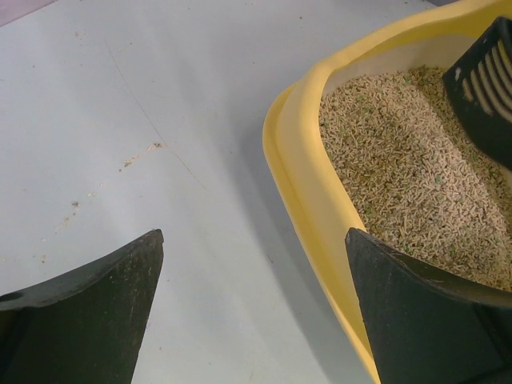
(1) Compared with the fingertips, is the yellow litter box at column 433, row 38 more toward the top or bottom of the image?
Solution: top
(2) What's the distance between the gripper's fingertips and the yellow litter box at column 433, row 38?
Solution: 32.8 cm
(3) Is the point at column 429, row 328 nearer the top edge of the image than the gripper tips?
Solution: no
